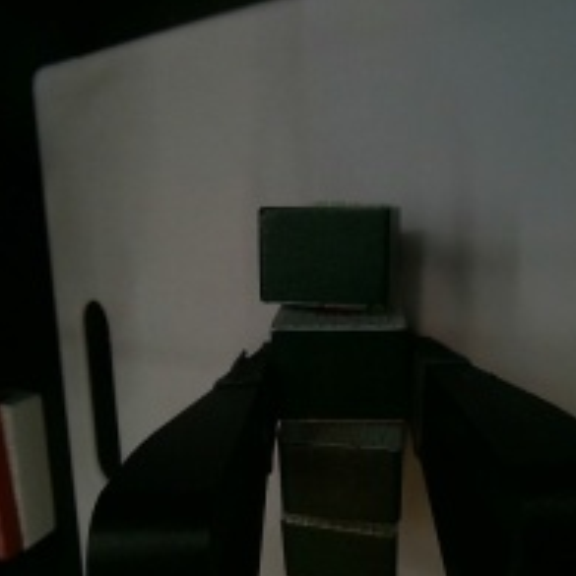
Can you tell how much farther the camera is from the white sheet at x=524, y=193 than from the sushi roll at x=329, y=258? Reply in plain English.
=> By about 2.7cm.
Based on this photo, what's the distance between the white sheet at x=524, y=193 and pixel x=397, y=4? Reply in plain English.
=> Close to 6.8cm.
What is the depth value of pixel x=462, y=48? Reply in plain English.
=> It's 15.7cm away.
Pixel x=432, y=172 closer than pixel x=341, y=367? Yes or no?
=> no
